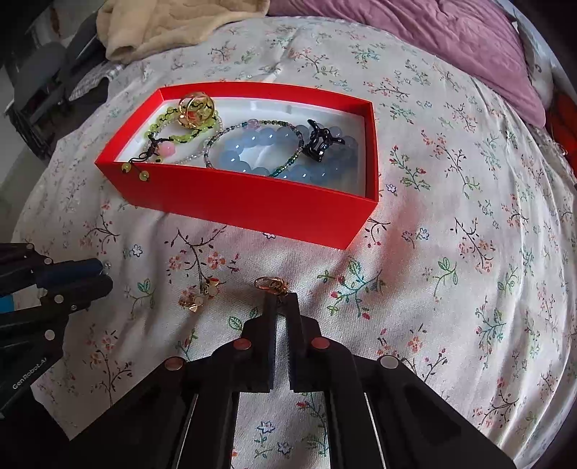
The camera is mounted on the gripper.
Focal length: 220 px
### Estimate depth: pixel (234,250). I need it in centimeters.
~13.6 cm

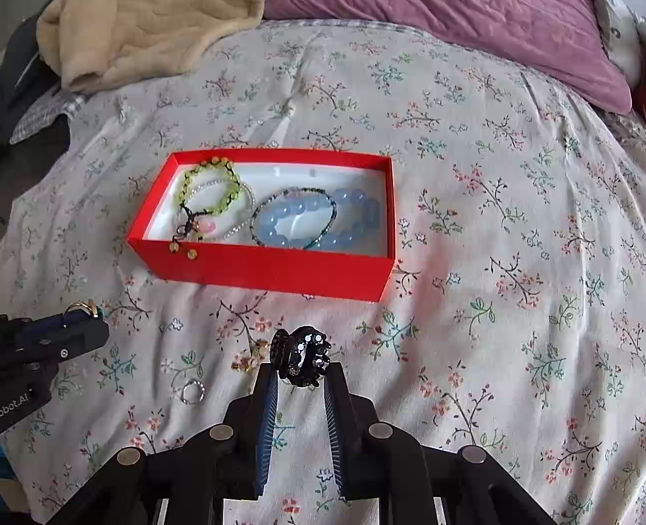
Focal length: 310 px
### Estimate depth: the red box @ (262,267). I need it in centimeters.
~19.2 cm

